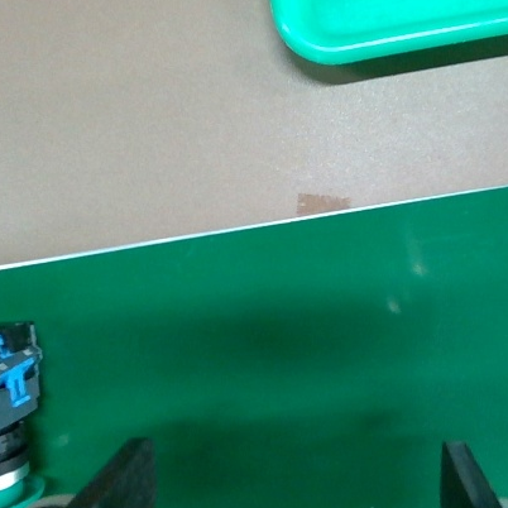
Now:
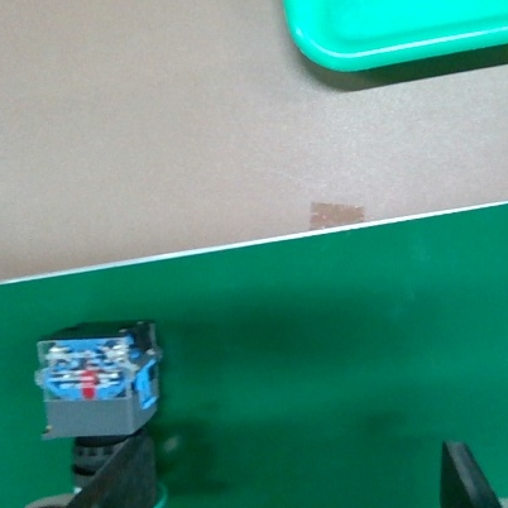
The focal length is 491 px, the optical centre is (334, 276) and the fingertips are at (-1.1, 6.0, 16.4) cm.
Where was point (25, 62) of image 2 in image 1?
[19, 56]
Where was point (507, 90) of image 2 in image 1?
[489, 83]
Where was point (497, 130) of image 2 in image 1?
[479, 123]
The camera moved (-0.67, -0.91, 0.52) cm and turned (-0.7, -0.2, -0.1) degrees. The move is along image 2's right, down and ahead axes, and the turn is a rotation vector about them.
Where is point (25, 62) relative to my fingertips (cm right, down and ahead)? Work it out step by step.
Match in image 1: (19, 56)
Lens distortion: small
Corrected for the turn = (19, 56) rotated by (0.7, 0.2, 0.1) degrees = (20, 49)
Parallax in y = 49 - 62 = -13 px
Pixels from centre = 49 - 276 = -227 px
Depth = (focal length * move down - pixels from centre * move ahead) / parallax = (491 * (-0.91) - (-227) * 0.52) / (-13) = (-446.81 - (-118.04)) / (-13) = -328.77 / (-13) = 25.3 cm
Right of the camera ~ -16.1 cm
Down from the camera ~ -11.2 cm
Offset = (right, down, depth) - fingertips = (-16.1, -11.2, 25.3) - (-1.1, 6.0, 16.4) = (-15.0, -17.2, 8.9) cm
Between the fingers? no
